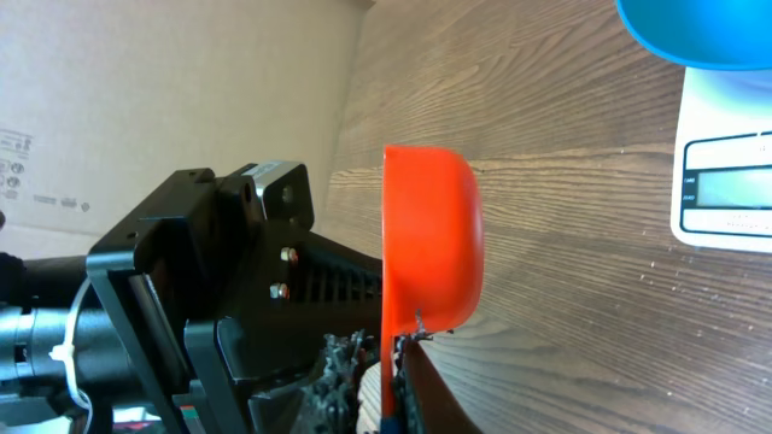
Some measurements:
Question: Could you tell me how far to the left or right the scale located at (721, 170) is from the fingers (cm)?
Answer: Roughly 19.2 cm right.

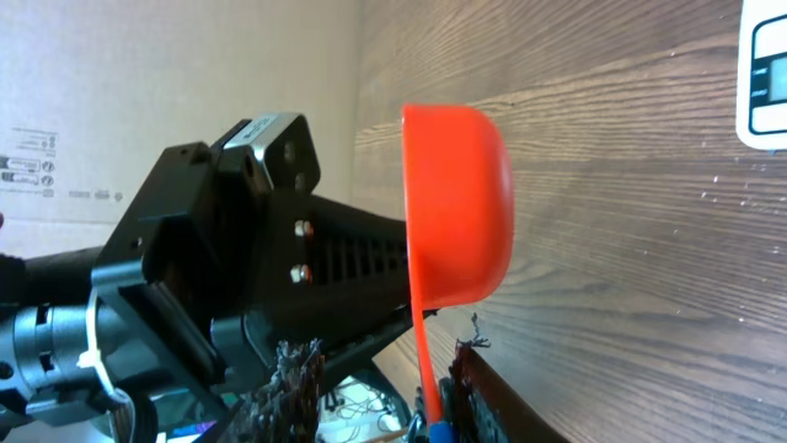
Question: Could you tell me how far to the left or right the scale located at (760, 124) is from the fingers (cm)?
Answer: Roughly 18.8 cm right.

